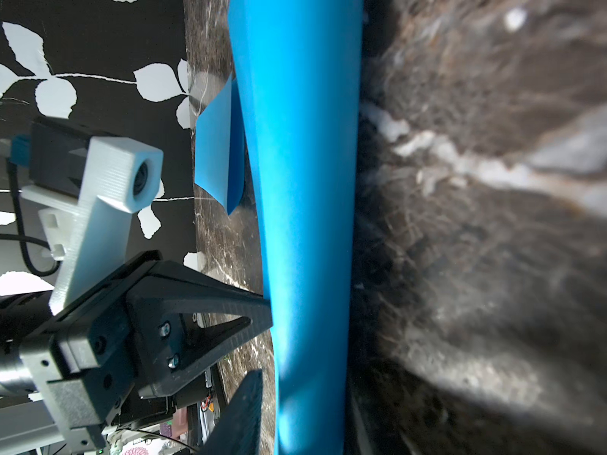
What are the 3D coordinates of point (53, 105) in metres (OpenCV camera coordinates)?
(-0.495, -0.224, 0.500)

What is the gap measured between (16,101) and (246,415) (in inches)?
28.28

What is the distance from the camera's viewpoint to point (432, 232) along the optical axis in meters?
0.064

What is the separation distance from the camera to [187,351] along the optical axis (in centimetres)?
13.9

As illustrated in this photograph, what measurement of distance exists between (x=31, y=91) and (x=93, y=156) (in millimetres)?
610

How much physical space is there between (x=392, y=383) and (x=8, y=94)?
0.750 meters

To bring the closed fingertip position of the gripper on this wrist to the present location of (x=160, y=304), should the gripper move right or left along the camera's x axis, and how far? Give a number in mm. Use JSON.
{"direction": "left", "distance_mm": 69}

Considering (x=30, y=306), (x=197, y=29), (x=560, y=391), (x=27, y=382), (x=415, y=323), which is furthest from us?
(x=197, y=29)

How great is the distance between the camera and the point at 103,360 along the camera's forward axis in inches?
4.13

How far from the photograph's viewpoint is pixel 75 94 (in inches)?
20.14

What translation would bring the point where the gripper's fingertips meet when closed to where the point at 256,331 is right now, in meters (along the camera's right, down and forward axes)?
(-0.026, 0.002, 0.049)

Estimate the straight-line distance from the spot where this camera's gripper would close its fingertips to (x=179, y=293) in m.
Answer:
0.073

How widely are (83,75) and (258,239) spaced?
0.599 metres

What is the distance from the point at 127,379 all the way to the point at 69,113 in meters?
0.622

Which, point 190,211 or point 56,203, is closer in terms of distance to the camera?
point 56,203

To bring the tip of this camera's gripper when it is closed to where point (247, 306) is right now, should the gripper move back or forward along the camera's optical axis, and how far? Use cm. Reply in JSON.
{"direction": "forward", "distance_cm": 4.0}

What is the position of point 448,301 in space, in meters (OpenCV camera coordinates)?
(0.035, 0.017, 0.061)

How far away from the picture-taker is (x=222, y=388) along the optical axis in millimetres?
373

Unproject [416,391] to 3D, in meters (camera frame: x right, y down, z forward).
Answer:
(0.032, 0.043, 0.071)

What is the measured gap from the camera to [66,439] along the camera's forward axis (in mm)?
109

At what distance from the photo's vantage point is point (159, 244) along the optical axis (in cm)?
65.1

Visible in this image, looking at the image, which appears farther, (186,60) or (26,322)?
(186,60)

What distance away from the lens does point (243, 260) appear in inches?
8.99

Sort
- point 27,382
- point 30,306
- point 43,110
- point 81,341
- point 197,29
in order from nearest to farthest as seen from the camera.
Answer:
point 81,341 → point 27,382 → point 30,306 → point 197,29 → point 43,110

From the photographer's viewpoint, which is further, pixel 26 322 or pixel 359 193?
pixel 26 322

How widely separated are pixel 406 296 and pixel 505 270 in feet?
0.086

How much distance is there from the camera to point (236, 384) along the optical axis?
0.931ft
